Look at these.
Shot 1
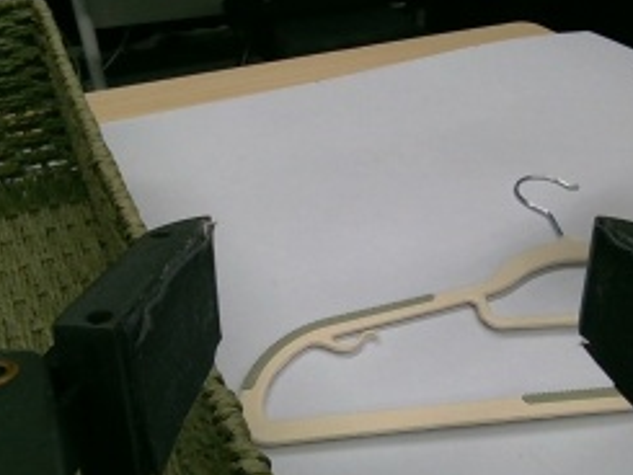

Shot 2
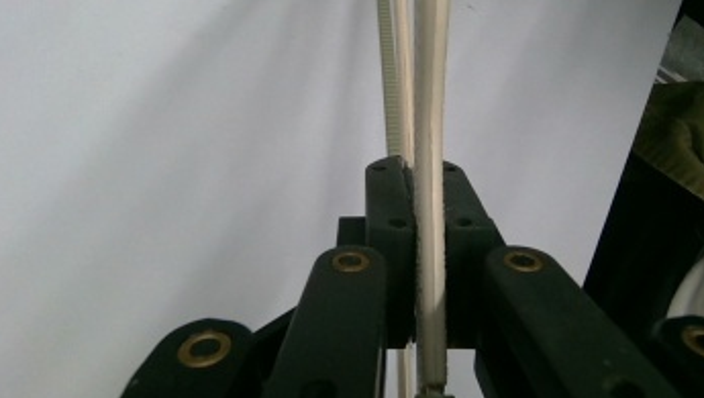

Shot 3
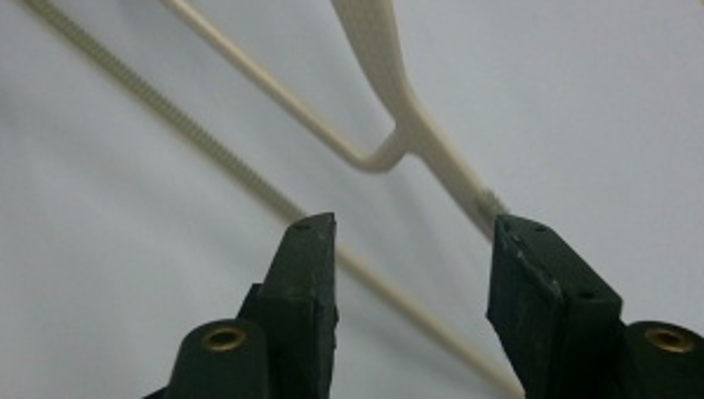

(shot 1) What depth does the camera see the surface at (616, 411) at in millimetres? The depth is 259 millimetres.
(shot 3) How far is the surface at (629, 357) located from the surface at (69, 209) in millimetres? The distance is about 213 millimetres.
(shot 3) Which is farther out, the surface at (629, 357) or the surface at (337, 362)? That would be the surface at (337, 362).
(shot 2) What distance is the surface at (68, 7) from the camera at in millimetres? Around 199 millimetres.
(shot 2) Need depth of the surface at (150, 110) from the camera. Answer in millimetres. Around 191 millimetres.
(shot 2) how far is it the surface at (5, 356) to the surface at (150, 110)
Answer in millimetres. They're about 102 millimetres apart.
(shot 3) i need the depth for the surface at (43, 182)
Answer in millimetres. I'd say 215 millimetres.
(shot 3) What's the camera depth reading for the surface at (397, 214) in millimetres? It's 241 millimetres away.
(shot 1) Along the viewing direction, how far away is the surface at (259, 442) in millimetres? Roughly 243 millimetres from the viewpoint.
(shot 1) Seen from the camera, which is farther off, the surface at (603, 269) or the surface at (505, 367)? That's the surface at (505, 367).
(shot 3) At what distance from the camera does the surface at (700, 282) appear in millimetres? The depth is 259 millimetres.
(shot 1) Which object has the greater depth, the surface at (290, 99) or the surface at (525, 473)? Probably the surface at (290, 99).
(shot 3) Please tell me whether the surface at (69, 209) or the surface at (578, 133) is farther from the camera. The surface at (578, 133) is farther.
